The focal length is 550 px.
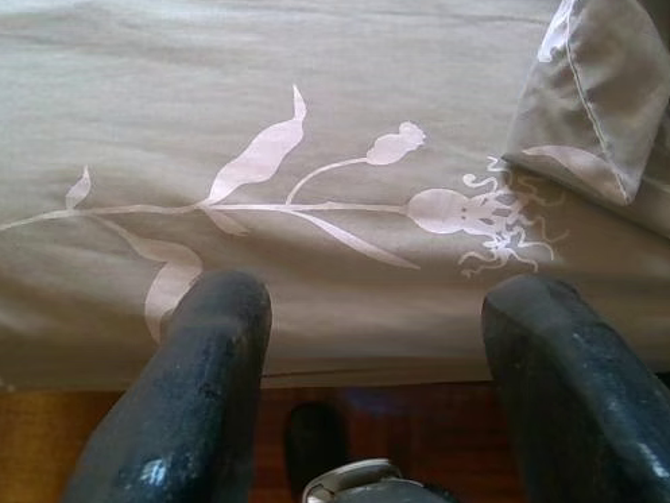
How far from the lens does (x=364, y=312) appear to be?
0.265 m

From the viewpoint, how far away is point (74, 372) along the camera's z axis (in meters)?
0.288

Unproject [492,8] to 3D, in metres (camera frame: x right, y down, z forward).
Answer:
(0.082, -0.127, 0.289)

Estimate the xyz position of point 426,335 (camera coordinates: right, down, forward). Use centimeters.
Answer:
(4.5, 4.2, 26.9)

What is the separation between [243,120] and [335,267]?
3.32 inches

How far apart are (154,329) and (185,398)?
0.734ft

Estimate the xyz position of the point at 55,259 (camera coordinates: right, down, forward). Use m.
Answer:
(-0.133, 0.004, 0.258)

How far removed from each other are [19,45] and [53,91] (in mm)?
30

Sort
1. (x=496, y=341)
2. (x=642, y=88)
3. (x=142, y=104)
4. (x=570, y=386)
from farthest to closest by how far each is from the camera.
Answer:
(x=142, y=104), (x=642, y=88), (x=496, y=341), (x=570, y=386)

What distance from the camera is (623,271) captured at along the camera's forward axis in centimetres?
26.4

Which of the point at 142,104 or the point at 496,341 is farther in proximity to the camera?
the point at 142,104

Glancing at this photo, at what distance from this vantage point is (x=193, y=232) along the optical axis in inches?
10.23

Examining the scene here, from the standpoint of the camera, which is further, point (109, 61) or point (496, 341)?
point (109, 61)

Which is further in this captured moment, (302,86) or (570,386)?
(302,86)

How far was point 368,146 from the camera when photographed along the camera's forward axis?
267 millimetres

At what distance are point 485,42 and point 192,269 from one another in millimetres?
189

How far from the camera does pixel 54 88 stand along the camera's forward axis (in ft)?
0.865

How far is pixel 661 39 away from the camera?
21.9 centimetres

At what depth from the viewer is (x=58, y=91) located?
0.264m

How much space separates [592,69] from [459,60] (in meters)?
0.077

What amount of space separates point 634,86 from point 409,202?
105 millimetres

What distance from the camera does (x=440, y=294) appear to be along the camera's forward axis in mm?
265

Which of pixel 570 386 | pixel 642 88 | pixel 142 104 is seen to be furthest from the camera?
pixel 142 104
